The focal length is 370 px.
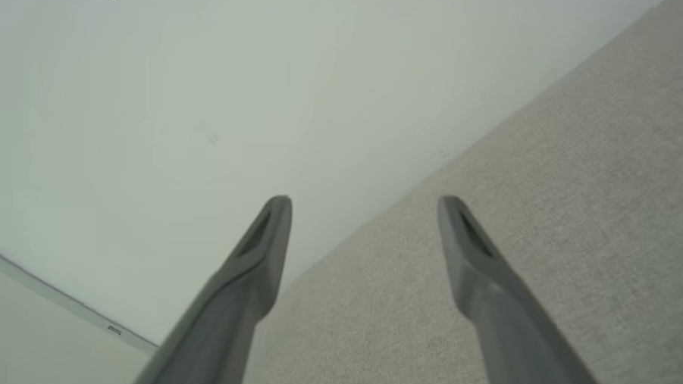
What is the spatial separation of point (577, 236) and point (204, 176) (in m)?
0.655

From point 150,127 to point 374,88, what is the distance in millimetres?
419

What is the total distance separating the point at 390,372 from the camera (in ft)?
0.931

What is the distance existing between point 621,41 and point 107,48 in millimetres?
726

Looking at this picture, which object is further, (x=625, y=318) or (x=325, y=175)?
(x=325, y=175)

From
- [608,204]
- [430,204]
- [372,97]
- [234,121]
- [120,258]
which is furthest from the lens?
[120,258]

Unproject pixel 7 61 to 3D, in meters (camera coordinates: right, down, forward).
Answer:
(-0.603, -0.235, 0.666)

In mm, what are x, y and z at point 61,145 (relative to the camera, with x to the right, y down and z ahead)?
(-556, -94, 748)

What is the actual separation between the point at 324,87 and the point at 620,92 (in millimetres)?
407

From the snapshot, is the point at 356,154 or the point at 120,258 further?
the point at 120,258

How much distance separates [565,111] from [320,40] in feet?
1.190

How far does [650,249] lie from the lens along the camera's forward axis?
188 mm

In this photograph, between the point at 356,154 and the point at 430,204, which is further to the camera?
the point at 356,154

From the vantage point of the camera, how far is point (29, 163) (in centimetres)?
79.2

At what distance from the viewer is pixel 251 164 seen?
69.5 cm

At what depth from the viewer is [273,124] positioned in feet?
2.110

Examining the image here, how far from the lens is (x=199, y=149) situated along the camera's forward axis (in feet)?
2.292

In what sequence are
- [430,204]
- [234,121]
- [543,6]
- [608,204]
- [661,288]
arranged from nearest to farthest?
1. [661,288]
2. [608,204]
3. [430,204]
4. [543,6]
5. [234,121]

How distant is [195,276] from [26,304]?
46.8cm

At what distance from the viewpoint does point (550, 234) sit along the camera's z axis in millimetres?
247

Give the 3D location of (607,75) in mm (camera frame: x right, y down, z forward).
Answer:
(244, -107, 318)

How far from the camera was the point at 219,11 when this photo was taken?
0.556 meters

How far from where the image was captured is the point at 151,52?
0.610m
